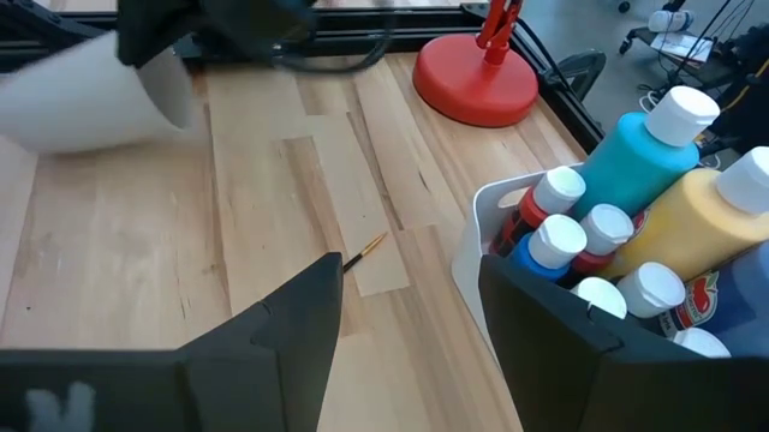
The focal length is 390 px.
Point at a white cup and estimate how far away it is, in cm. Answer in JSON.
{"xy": [84, 102], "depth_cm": 27.6}
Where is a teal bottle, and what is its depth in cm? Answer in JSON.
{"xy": [642, 157], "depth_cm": 22.4}
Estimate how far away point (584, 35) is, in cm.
238.4
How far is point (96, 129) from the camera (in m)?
0.29
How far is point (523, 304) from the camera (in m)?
0.08
